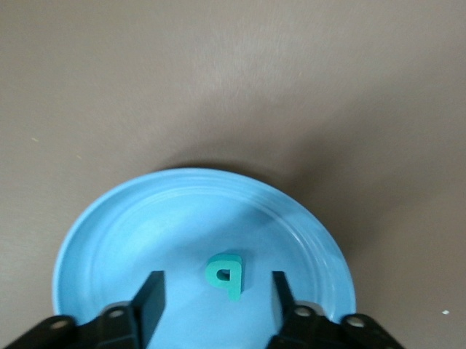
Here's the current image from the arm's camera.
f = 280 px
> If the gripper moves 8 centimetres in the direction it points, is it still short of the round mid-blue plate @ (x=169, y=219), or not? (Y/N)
N.
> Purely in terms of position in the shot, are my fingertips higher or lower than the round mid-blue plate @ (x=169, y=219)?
In the shot, the fingertips appear lower than the round mid-blue plate @ (x=169, y=219).
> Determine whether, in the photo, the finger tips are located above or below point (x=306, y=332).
The finger tips appear above point (x=306, y=332) in the photo.
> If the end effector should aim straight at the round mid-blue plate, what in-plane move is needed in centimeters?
The move is 3.5 centimetres to the left and 3.1 centimetres up.
